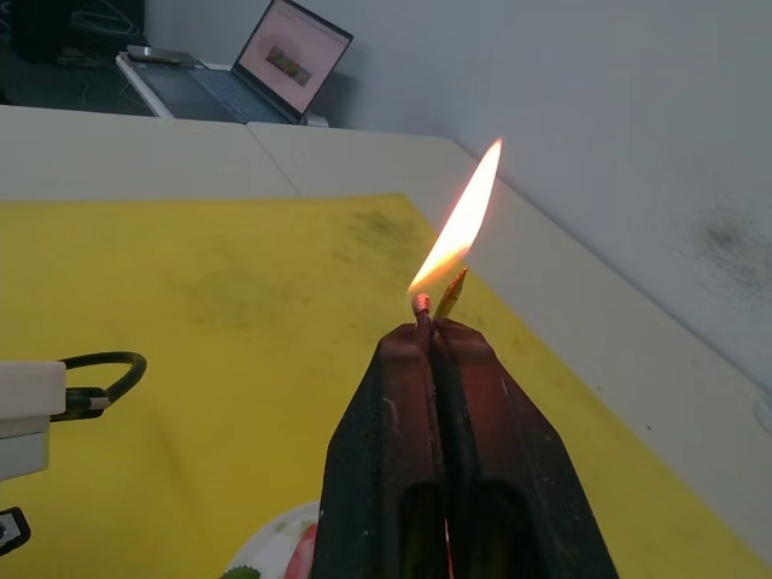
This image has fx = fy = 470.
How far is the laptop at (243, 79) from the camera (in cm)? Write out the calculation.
Physical size: about 37.4 cm
Edge pixels: (172, 111), (348, 34)
Size in the image = sqrt((348 - 172)^2 + (111 - 34)^2) = 192 px
Depth = focal length * physical size / size in the image = 470 * 37.4 / 192 = 91.6 cm
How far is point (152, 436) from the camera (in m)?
0.232
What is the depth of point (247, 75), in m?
1.073
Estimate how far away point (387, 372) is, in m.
0.073
